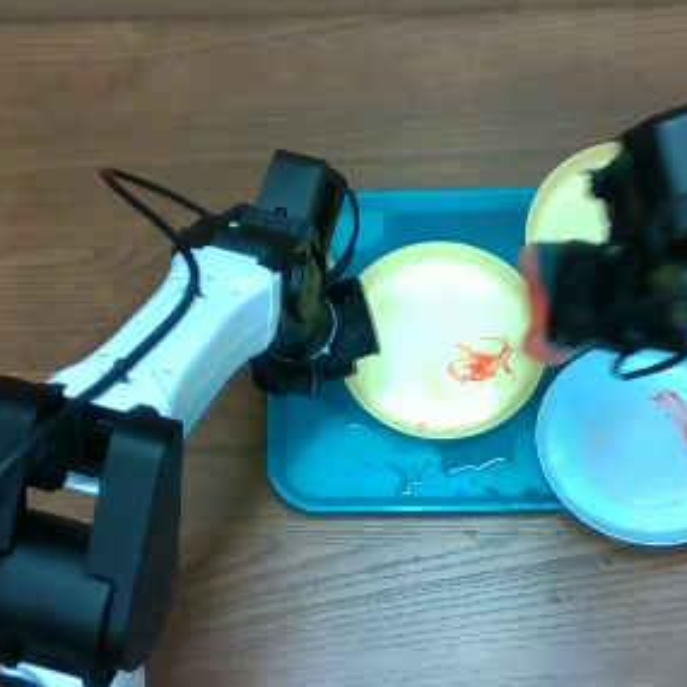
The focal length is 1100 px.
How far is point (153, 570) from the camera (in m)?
0.511
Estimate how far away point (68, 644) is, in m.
0.505
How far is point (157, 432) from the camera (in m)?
0.491
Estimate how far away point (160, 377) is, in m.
0.537
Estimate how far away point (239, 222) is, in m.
0.691
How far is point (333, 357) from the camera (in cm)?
84.3
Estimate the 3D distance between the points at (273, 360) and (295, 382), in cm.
2.4
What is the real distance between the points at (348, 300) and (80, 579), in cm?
39.8
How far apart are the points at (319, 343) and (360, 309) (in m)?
0.055
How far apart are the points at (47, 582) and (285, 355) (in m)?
0.338
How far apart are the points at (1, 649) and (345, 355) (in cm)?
37.8
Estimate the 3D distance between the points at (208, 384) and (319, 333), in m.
0.214
